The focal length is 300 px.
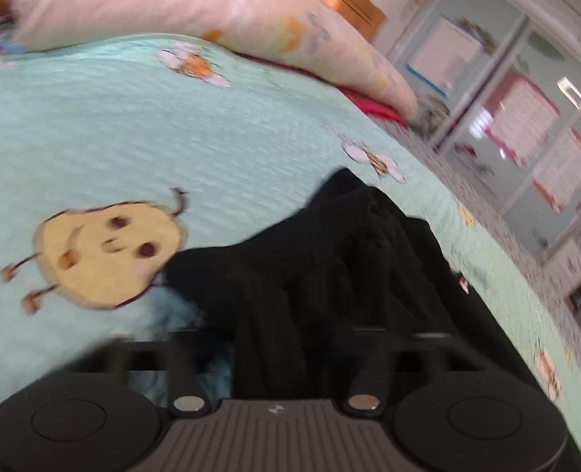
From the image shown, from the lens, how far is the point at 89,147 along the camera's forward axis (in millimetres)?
184

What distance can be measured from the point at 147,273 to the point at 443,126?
2.412m

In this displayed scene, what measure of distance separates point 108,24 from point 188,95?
16.1cm

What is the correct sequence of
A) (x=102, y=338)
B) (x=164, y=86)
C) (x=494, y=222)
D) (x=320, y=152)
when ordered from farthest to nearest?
(x=494, y=222) > (x=320, y=152) > (x=164, y=86) > (x=102, y=338)

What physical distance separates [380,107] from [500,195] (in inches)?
58.04

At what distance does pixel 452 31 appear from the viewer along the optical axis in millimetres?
1663

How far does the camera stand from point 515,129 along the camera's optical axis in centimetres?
164.7

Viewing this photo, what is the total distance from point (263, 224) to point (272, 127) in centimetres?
20.4

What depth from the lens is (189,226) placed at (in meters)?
0.187

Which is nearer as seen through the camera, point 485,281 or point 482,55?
point 485,281

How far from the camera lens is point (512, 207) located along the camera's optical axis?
1826 millimetres

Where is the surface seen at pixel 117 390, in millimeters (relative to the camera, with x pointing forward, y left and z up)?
(56, 42, -37)

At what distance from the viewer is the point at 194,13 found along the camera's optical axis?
0.328 m

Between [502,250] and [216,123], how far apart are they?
31.73 inches

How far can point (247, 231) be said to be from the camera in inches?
8.42

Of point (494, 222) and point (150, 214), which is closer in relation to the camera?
point (150, 214)

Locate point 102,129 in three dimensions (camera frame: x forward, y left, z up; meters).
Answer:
(0.204, 0.159, 0.093)

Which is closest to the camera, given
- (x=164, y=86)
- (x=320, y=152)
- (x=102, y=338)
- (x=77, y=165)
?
(x=102, y=338)

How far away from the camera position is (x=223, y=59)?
0.447 m

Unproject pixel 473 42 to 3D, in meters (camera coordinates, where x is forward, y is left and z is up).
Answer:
(1.603, -1.446, 1.514)

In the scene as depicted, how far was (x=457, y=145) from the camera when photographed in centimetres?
196.6

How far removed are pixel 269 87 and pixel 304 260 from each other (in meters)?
0.479

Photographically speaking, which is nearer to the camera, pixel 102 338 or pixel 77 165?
pixel 102 338
